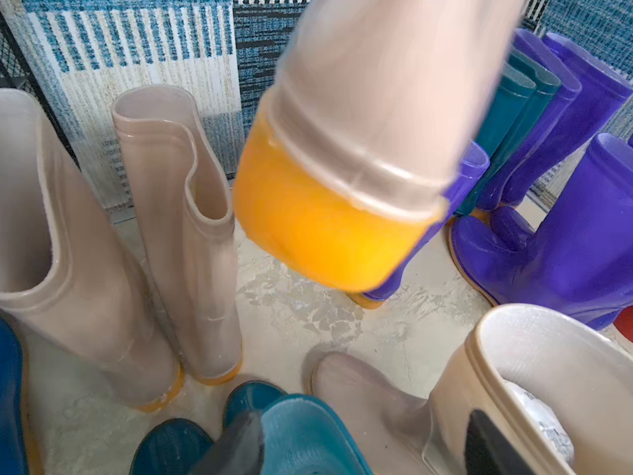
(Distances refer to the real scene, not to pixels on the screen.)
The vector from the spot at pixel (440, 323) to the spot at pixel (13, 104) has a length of 48.5 cm.
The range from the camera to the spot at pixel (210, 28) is 46.8 cm.
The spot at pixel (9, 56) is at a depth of 38.4 cm.
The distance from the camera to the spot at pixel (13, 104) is 25.8 cm.
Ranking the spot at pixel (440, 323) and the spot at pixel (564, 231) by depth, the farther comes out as the spot at pixel (440, 323).
